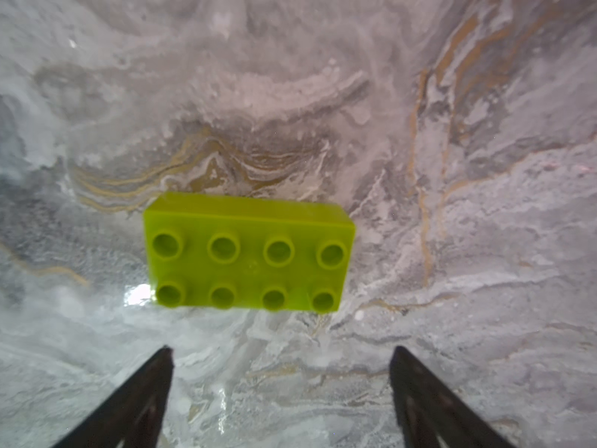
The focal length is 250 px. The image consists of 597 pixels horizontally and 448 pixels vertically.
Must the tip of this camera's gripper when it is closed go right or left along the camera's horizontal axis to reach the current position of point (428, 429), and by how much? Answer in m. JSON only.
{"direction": "right", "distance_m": 0.048}

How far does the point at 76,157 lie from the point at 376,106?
4.00 inches

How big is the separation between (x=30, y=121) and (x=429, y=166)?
0.445ft

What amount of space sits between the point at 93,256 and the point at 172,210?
49 mm

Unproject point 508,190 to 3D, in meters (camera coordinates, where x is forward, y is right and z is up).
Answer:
(0.106, 0.082, 0.012)

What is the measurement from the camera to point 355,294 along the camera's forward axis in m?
0.115

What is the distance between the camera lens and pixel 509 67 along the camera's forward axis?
0.088m

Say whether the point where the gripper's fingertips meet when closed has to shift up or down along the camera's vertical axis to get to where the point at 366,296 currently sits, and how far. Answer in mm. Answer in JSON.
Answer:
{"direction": "up", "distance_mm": 19}

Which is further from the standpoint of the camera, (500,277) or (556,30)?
(500,277)

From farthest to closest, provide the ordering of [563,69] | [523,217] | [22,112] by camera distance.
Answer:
[523,217] > [563,69] > [22,112]

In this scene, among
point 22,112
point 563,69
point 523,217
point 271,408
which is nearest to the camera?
point 22,112

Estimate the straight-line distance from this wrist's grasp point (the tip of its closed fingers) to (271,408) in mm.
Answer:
60

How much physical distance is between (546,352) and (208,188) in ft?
0.625

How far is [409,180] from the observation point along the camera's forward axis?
0.098 m

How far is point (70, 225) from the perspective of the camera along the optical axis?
0.085m

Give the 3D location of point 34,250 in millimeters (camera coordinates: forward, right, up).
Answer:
(86, -100, -9)

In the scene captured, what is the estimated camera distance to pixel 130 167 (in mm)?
81

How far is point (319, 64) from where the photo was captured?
0.079 m

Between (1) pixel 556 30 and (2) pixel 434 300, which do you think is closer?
(1) pixel 556 30

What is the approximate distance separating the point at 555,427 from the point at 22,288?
30.1 centimetres

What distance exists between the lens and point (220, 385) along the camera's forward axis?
0.125 m

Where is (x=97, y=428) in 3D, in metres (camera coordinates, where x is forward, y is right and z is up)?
(0.060, -0.050, -0.048)

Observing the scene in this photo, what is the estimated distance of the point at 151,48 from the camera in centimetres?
7.0

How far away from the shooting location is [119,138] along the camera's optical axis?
0.077 meters

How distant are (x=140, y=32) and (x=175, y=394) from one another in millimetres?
144

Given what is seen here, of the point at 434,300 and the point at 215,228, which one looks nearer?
the point at 215,228

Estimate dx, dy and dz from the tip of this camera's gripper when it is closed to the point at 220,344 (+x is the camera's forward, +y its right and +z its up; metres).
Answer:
(0.019, -0.029, -0.003)
